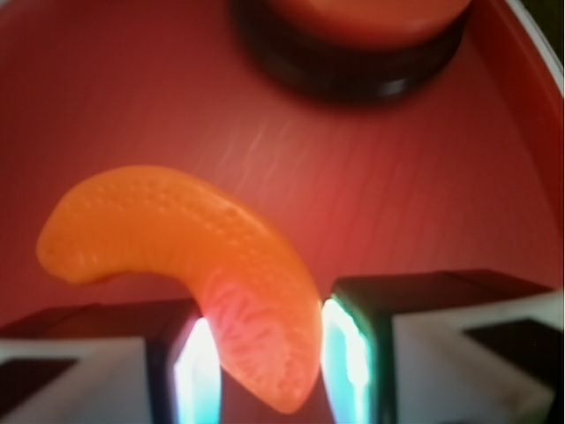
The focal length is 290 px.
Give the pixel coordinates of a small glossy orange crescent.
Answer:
[204,256]

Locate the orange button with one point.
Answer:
(371, 13)

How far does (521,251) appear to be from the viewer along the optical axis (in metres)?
0.10

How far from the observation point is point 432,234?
0.334ft

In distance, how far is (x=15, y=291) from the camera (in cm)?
9.4

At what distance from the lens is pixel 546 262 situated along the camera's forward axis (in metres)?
0.10

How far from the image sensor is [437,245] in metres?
0.10

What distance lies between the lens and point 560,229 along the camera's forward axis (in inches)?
4.12
